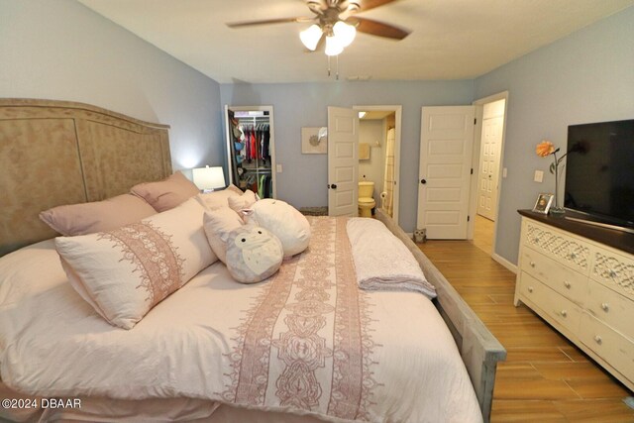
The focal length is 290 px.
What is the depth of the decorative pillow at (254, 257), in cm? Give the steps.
Endpoints: (252, 225), (252, 283)
Actual span ≈ 30.0 cm
Apparent span = 283 - 225 = 58 px
Distance from the camera = focal length × actual span / apparent span = 290 × 30.0 / 58 = 150.0 cm
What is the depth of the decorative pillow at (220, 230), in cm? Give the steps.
Endpoints: (223, 207), (223, 263)
Actual span ≈ 31.1 cm
Apparent span = 263 - 207 = 56 px
Distance from the camera = focal length × actual span / apparent span = 290 × 31.1 / 56 = 161.1 cm
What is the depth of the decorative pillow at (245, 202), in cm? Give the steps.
Endpoints: (229, 206), (258, 196)
Actual span ≈ 22.0 cm
Apparent span = √((258 - 229)² + (206 - 196)²) = 31 px
Distance from the camera = focal length × actual span / apparent span = 290 × 22.0 / 31 = 205.8 cm
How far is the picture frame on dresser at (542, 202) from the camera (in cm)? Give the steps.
Endpoints: (547, 193), (539, 213)
Actual span ≈ 18.7 cm
Apparent span = √((547 - 539)² + (213 - 193)²) = 22 px
Distance from the camera = focal length × actual span / apparent span = 290 × 18.7 / 22 = 246.5 cm
